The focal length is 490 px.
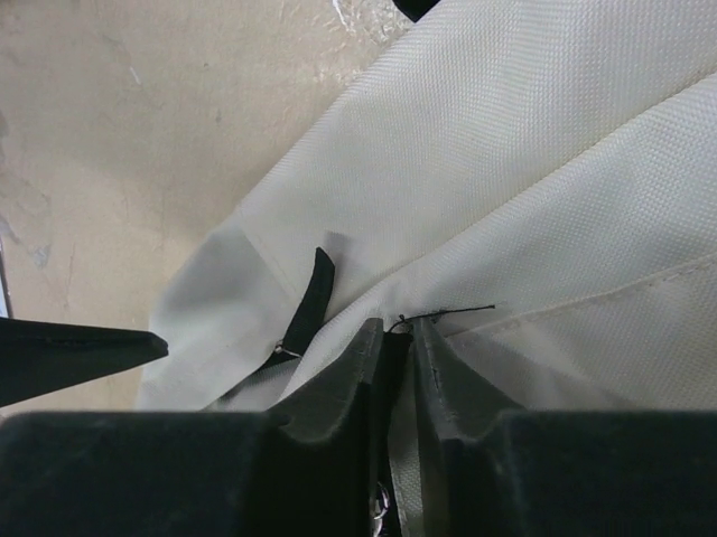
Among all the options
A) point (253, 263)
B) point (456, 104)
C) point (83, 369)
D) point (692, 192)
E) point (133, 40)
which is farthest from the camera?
point (133, 40)

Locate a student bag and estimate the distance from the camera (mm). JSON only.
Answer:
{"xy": [613, 201], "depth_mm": 100}

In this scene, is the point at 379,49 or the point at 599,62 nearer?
the point at 599,62

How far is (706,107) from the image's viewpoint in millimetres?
84

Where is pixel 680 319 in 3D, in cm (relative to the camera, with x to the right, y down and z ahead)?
(6.8, 1.1, 9.6)

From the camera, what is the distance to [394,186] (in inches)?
5.59

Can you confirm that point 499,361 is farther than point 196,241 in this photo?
No

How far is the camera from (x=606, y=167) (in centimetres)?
9.9

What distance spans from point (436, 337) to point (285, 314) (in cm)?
8.0

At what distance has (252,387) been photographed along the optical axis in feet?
0.661

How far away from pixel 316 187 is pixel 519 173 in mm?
67

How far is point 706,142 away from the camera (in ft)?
0.278

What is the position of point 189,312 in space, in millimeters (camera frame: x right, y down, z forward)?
(-70, 19, 211)

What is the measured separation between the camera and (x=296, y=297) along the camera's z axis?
18.0 cm

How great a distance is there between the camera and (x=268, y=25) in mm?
195

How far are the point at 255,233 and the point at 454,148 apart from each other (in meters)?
0.084

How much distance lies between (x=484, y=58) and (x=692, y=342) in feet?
0.256

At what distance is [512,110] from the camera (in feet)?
0.361
